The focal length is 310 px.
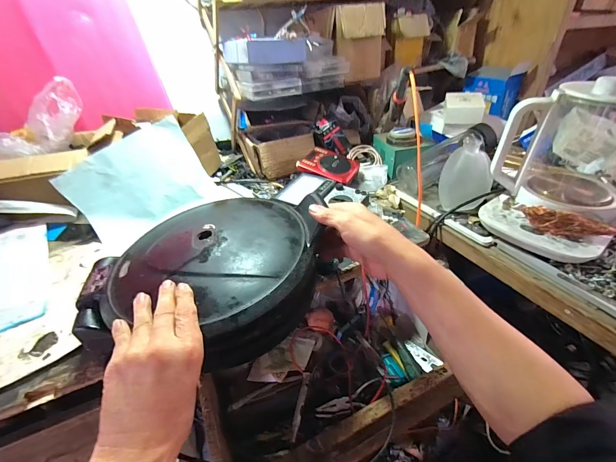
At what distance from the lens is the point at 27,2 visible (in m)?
0.606

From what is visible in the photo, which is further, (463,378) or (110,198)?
(110,198)

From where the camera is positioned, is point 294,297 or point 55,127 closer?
point 294,297

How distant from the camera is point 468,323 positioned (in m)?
0.306

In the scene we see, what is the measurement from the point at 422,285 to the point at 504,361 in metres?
0.097

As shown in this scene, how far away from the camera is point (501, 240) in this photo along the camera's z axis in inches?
19.51

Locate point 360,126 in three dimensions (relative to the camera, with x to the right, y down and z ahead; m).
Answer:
(0.142, -0.283, 0.825)

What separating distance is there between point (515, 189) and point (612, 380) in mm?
429

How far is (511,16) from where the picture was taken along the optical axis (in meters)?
0.838

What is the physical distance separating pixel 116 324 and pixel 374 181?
533 mm

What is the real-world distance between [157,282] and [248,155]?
0.509m

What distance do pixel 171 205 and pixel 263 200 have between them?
27.4cm

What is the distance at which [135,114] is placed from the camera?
82.1cm

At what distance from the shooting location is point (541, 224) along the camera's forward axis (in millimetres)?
461

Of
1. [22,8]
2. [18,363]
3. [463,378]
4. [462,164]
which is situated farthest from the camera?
[22,8]

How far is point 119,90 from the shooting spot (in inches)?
31.77

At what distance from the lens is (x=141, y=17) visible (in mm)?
758

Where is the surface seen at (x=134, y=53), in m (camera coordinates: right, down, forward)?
(-0.449, -0.459, 0.790)

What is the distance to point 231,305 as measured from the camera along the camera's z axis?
0.328 metres

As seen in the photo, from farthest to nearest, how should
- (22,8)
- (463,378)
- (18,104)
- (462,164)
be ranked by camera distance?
(18,104) > (22,8) > (462,164) > (463,378)

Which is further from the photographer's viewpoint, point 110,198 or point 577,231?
point 110,198

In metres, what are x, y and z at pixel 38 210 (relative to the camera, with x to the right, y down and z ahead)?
(-0.571, -0.043, 0.649)

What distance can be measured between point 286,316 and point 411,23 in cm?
82.6
